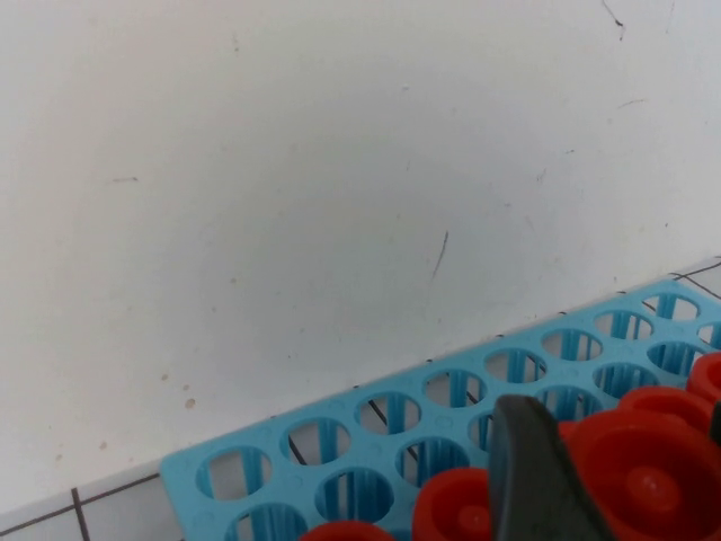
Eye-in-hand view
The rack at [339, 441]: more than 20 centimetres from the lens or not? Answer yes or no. yes
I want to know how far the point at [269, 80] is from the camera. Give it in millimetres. The camera is 276 millimetres from the point at [269, 80].
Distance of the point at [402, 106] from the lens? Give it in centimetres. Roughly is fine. I'd say 31 centimetres.
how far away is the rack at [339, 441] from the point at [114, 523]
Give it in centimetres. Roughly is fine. roughly 11 centimetres
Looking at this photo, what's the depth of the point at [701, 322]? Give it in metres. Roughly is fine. Around 0.33 metres.
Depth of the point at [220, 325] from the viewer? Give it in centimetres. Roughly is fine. It's roughly 31 centimetres from the lens.
